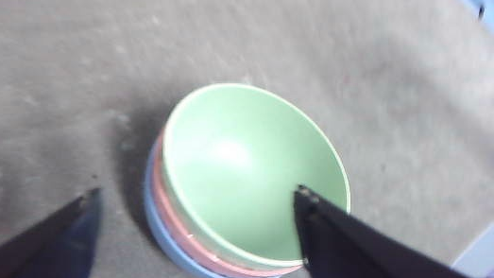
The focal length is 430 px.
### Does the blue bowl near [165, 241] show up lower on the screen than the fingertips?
Yep.

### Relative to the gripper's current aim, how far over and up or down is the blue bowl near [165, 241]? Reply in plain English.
Go 2.4cm to the left and 12.6cm down.

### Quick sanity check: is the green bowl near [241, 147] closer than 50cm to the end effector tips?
yep

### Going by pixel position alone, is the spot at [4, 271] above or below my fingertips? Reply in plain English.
In the shot, the spot at [4, 271] is below the fingertips.

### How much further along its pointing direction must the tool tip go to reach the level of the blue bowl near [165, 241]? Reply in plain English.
14.7cm ahead.

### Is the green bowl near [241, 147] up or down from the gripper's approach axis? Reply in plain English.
It's down.

